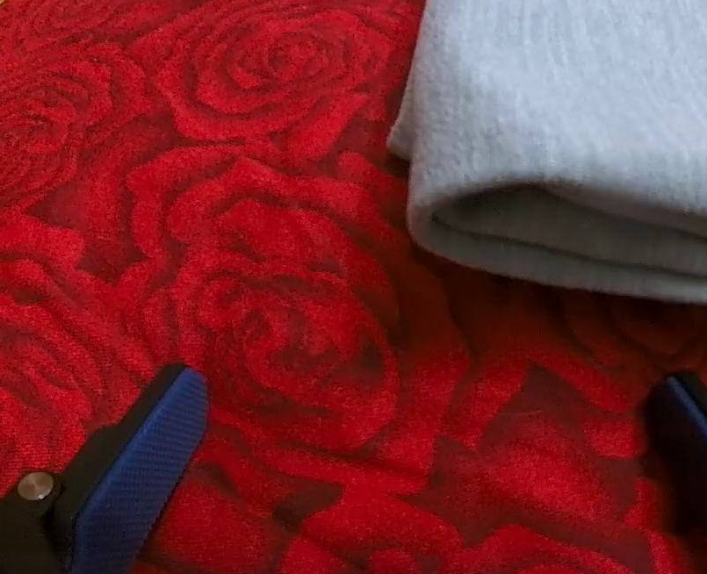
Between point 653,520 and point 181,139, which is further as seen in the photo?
point 181,139

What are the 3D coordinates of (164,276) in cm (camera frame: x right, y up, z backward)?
(-4.3, 0.1, -11.7)

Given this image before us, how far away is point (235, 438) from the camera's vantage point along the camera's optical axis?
102 millimetres

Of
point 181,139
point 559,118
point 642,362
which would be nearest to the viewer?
point 559,118

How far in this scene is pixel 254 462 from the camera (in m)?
0.099

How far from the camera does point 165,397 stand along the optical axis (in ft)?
0.307

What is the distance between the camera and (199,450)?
0.101 m

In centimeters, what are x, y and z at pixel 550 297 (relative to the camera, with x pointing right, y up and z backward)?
(4.0, -0.3, -10.6)

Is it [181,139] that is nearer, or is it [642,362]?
[642,362]

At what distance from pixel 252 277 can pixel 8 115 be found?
0.391 feet

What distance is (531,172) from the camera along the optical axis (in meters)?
0.071

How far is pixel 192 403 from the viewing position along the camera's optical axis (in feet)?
0.328

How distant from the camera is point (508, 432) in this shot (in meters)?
0.096

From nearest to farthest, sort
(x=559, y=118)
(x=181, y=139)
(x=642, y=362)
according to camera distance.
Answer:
1. (x=559, y=118)
2. (x=642, y=362)
3. (x=181, y=139)

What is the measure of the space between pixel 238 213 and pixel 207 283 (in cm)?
1.8

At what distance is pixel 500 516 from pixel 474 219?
53mm

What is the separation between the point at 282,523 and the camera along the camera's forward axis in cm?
9.3

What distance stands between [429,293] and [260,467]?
4.9cm

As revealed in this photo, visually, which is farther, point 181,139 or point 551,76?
point 181,139

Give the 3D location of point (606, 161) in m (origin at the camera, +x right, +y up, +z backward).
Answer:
(0.036, 0.018, -0.070)

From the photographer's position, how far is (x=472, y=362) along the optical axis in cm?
10.3

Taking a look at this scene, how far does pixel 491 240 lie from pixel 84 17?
0.632 ft

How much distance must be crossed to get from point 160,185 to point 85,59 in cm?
8.0
